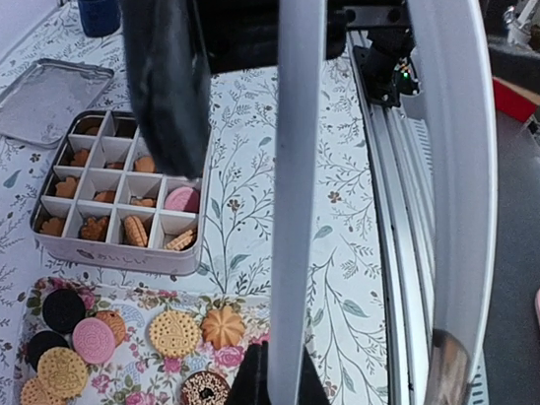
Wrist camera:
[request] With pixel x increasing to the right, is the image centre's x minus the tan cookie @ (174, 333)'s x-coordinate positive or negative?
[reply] Positive
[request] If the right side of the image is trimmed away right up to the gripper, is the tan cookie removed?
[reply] No
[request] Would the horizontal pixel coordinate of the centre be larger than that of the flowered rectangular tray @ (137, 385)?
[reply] Yes
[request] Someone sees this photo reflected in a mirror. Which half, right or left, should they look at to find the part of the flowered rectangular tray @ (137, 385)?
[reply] Right
